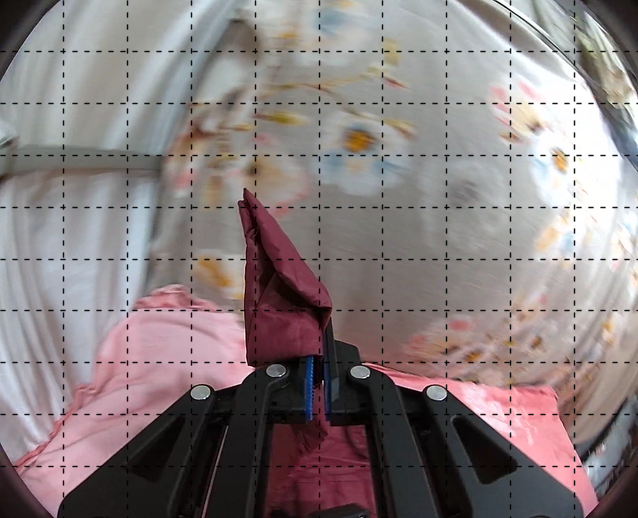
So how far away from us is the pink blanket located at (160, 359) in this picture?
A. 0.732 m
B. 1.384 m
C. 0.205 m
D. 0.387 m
D.
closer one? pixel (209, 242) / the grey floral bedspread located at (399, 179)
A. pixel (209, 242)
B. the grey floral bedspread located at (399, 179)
B.
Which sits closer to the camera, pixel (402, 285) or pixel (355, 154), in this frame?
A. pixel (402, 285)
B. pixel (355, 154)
B.
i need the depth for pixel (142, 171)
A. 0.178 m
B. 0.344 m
B.
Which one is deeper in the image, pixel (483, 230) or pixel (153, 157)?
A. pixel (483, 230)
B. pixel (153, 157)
A.
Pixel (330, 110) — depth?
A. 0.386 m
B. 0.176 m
A.
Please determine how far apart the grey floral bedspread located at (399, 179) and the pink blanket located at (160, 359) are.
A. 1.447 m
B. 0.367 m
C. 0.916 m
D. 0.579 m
D.
